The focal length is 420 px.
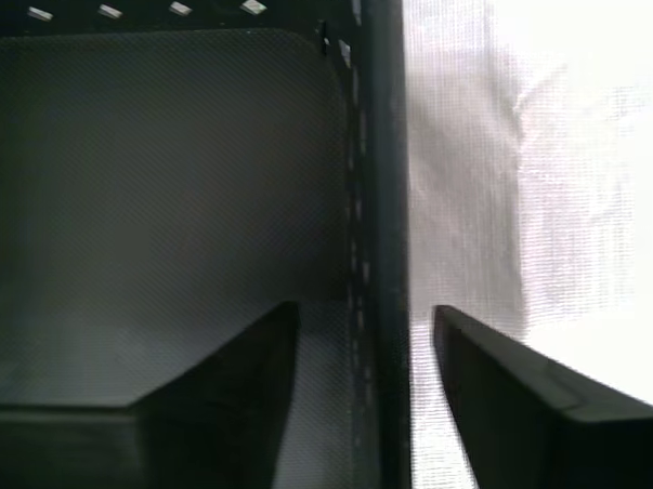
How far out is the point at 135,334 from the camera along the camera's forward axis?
12.2 cm

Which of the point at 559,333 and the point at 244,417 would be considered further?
the point at 559,333

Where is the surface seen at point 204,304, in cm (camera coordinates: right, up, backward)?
(-3.5, -1.7, -12.1)

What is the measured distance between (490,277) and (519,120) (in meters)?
0.045

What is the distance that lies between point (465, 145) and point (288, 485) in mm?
110

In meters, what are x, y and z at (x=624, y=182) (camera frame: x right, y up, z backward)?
(0.084, 0.018, -0.117)

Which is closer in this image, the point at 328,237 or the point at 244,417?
the point at 244,417

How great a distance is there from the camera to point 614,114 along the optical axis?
11.6cm

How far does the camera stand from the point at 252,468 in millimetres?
68

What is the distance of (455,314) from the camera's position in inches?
3.83

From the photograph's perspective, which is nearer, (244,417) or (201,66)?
(244,417)

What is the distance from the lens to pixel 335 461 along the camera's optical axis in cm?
12.1

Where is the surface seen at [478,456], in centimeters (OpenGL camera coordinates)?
(2.9, -4.1, -8.1)

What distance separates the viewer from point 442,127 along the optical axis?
0.118 m

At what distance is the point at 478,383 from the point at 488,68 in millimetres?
86

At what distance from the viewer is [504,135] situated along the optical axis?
0.117 m

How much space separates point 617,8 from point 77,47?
0.151 metres

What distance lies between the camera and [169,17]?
0.112 meters

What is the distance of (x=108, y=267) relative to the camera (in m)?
0.121

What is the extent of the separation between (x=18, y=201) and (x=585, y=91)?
6.46 inches

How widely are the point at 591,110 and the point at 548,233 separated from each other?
3.6cm
